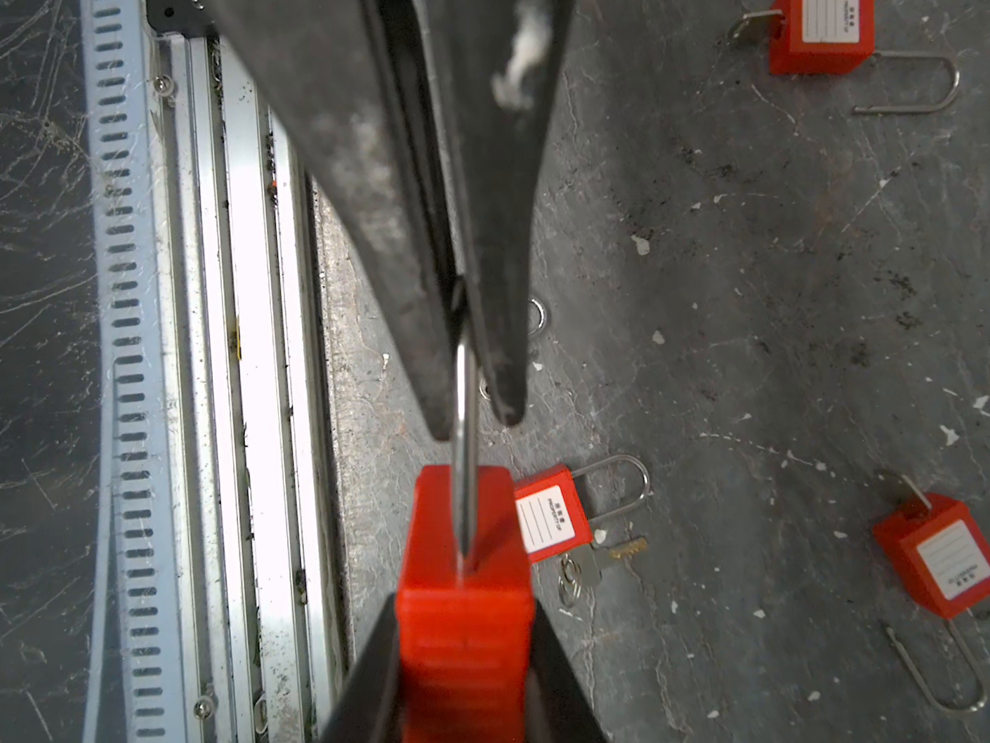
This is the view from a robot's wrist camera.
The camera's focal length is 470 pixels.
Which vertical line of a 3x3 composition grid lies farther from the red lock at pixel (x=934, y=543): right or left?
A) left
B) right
A) left

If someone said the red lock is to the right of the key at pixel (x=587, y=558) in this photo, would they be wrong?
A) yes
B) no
B) no

